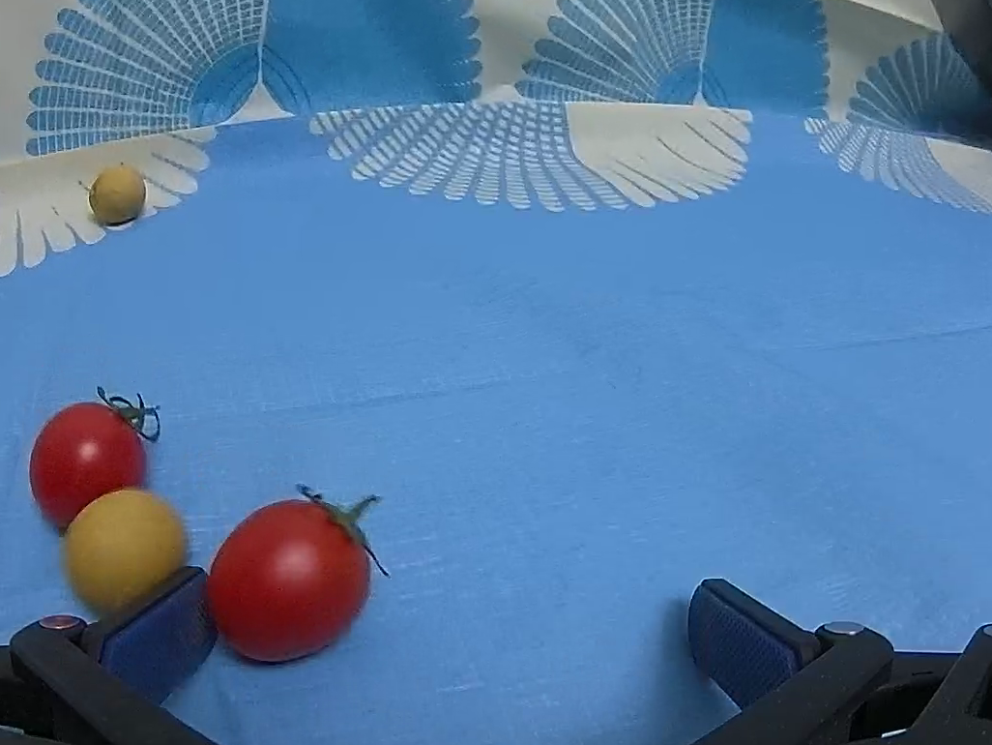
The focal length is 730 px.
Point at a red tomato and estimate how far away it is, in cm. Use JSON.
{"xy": [290, 581], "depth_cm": 13.1}
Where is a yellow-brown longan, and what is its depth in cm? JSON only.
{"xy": [126, 550], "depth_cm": 13.8}
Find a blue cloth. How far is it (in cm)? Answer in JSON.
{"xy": [656, 393], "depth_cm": 21.3}
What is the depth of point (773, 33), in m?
0.45
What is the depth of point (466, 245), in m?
0.28
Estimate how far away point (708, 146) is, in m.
0.38
